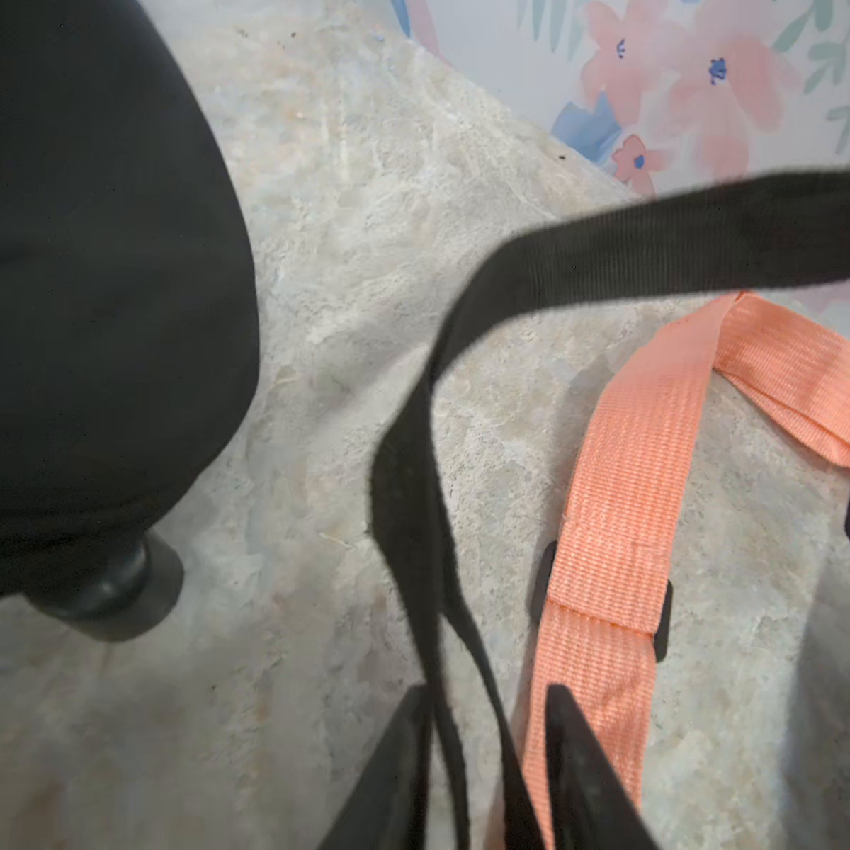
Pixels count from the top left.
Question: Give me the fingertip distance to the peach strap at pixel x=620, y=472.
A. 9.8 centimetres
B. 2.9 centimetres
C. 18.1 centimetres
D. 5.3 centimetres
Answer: A

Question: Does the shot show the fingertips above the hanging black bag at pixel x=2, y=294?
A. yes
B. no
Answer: B

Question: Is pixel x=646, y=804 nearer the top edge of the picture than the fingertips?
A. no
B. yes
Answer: A

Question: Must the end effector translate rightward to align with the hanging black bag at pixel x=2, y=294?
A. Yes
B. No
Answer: B

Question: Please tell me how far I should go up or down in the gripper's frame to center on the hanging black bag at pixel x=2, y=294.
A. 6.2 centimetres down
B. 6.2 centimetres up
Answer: B

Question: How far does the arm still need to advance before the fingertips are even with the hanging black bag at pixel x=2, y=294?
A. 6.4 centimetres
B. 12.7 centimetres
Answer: A

